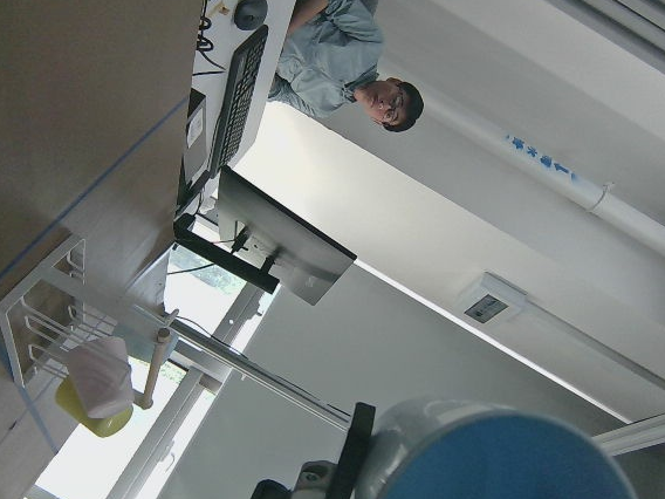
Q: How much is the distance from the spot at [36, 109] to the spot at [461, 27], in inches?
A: 95.9 in
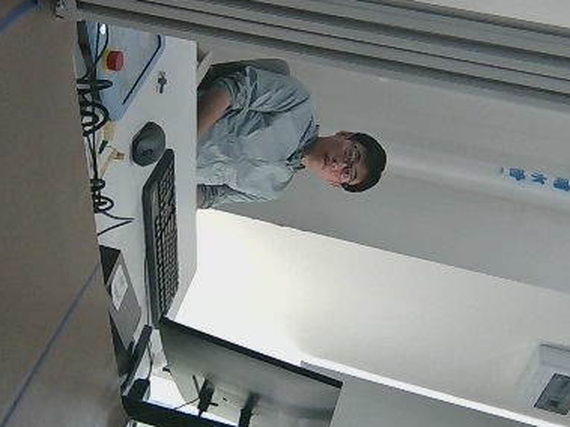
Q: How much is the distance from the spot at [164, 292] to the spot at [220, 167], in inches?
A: 26.1 in
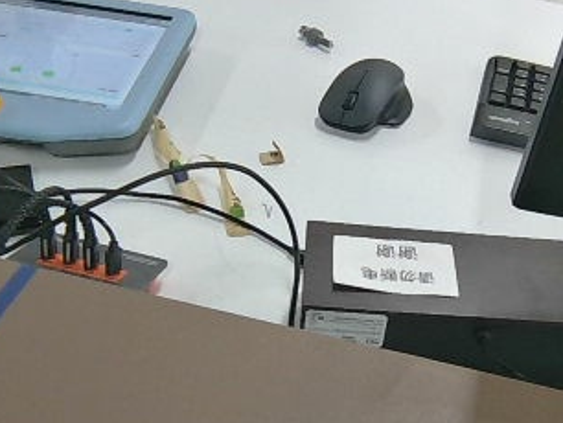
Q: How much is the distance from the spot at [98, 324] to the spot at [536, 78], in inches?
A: 21.5 in
